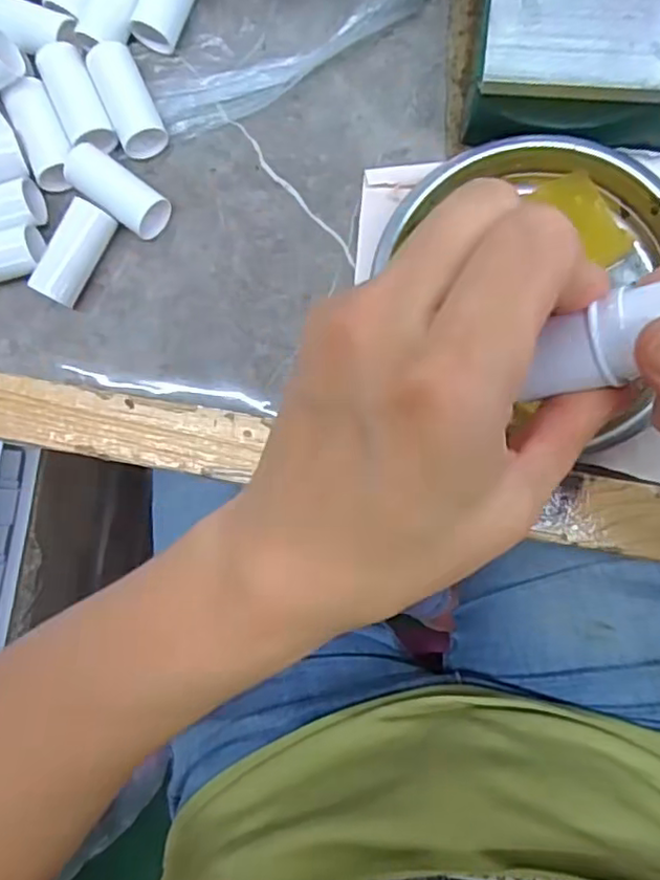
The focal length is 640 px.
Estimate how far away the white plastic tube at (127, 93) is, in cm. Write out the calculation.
Endpoints: (101, 42), (153, 157)
Physical span ≈ 5.8 cm
Span in the image = √((153 − 101)² + (157 − 42)²) = 126 px
Distance = focal length × physical span / span in the image = 640 × 5.8 / 126 = 29.5 cm
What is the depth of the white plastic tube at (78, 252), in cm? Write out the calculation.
Endpoints: (98, 208), (48, 298)
Physical span ≈ 4.6 cm
Span in the image = √((98 − 48)² + (298 − 208)²) = 103 px
Distance = focal length × physical span / span in the image = 640 × 4.6 / 103 = 28.6 cm
